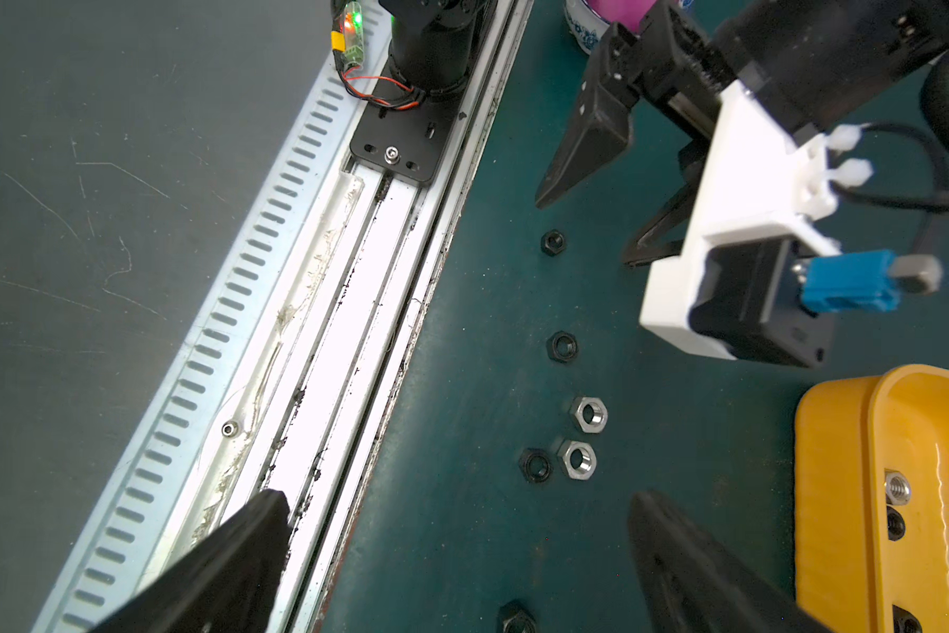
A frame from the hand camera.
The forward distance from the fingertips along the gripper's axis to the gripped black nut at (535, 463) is 12.7 cm.
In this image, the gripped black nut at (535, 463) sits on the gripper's right.
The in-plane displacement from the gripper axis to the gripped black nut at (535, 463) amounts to 6.1 cm to the right and 12.5 cm down.
